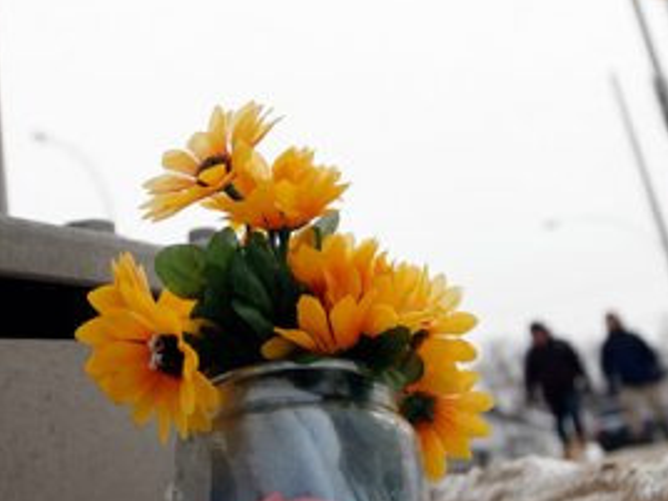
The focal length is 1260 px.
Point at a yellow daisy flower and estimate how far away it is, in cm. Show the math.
Pixel: (148, 352)
Endpoints: (113, 262), (188, 434)
Apparent span = √((188 − 113)² + (434 − 262)²) = 188 px
Actual span ≈ 7.0 cm
Depth = focal length × actual span / apparent span = 1260 × 7.0 / 188 = 46.9 cm
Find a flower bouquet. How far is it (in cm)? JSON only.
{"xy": [292, 424], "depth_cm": 44.7}
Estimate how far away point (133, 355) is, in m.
0.473
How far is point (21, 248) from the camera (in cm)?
61.3
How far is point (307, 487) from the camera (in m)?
0.435
